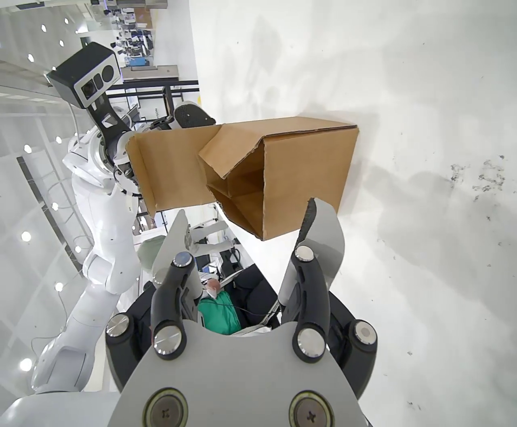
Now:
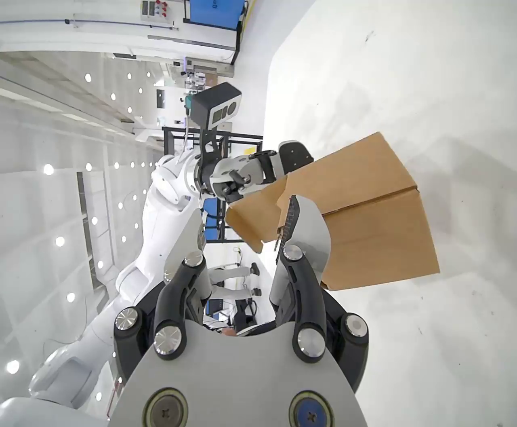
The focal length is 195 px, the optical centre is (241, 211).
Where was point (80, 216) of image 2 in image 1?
[38, 205]
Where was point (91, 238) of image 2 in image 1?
[58, 225]
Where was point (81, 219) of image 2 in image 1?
[40, 208]
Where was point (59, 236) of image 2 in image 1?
[23, 231]
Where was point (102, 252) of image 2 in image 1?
[75, 236]
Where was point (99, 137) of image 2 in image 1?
[29, 111]
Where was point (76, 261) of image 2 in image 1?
[51, 252]
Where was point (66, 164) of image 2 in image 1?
[2, 152]
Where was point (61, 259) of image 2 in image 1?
[34, 252]
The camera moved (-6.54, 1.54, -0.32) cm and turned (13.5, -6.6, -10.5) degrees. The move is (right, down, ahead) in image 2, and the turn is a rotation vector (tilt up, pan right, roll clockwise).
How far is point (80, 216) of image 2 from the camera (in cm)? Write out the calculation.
Same point in image 1: (38, 205)
Lens distortion: small
Corrected for the turn = (38, 205) rotated by (-13.5, 6.6, 10.5) degrees = (80, 218)
Disparity in y = 218 - 216 = 2 px, too small to triangulate
Estimated depth: about 460.7 cm
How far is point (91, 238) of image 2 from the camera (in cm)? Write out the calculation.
Same point in image 1: (58, 225)
Lens distortion: small
Corrected for the turn = (58, 225) rotated by (-13.5, 6.6, 10.5) degrees = (89, 239)
Disparity in x = 89 - 91 = -2 px, too small to triangulate
Estimated depth: about 487.2 cm
